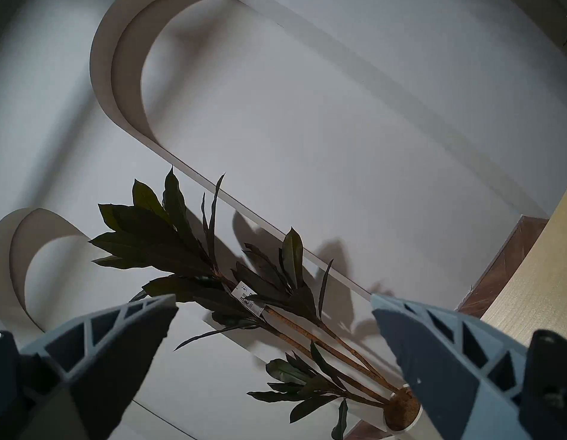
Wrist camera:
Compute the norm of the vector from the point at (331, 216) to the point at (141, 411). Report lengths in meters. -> 1.50 m.
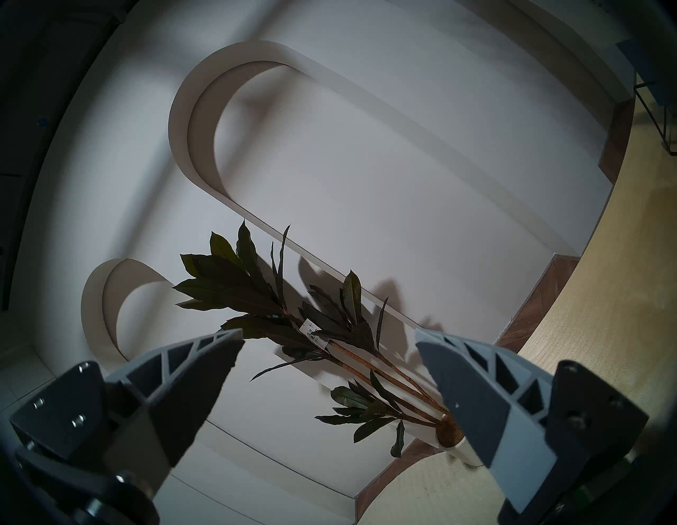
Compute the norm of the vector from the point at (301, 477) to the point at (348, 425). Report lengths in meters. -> 0.55 m.
